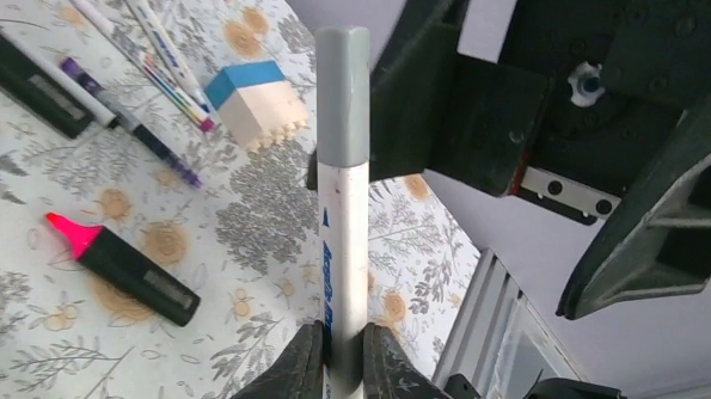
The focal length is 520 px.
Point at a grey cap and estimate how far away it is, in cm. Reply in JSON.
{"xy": [341, 41], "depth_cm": 10.9}
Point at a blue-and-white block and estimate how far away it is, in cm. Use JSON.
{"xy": [253, 97], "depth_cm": 40.7}
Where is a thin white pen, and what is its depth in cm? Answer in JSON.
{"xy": [158, 37], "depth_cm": 39.5}
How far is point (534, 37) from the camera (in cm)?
19.9
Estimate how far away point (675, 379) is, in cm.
65.4
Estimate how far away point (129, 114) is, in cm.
34.9
